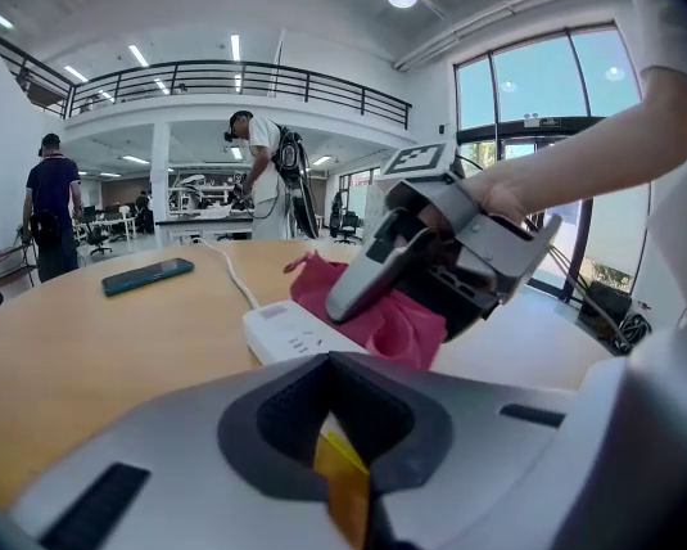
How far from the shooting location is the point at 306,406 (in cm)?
8.3

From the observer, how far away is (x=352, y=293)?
159 mm

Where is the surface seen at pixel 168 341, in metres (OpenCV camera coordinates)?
(-0.191, 0.078, 0.163)

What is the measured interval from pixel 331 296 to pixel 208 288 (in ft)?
0.832

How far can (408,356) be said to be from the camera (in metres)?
0.126

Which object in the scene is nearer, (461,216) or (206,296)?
(461,216)

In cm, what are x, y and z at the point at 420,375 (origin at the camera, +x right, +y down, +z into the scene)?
(3.5, 4.6, 8.2)

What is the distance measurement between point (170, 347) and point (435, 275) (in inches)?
10.57

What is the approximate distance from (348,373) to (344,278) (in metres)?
0.091

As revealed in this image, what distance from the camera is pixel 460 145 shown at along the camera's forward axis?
134.29 inches

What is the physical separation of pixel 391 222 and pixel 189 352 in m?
0.236

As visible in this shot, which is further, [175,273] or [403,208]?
[175,273]

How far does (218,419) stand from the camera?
45 mm

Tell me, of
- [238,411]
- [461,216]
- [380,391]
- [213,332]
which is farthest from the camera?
[213,332]

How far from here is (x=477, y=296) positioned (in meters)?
0.130

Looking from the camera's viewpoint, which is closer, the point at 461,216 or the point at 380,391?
the point at 380,391

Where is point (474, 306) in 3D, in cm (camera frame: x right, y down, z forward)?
(9.5, 2.4, 12.8)

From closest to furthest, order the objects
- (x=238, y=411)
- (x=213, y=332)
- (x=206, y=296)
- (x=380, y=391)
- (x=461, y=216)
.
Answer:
(x=238, y=411), (x=380, y=391), (x=461, y=216), (x=213, y=332), (x=206, y=296)

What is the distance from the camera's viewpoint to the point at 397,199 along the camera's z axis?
167 millimetres

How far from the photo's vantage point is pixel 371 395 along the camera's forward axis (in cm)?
7.7

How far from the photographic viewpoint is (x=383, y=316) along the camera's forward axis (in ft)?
0.504

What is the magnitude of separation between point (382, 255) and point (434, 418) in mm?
119

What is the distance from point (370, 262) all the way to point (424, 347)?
0.076 m
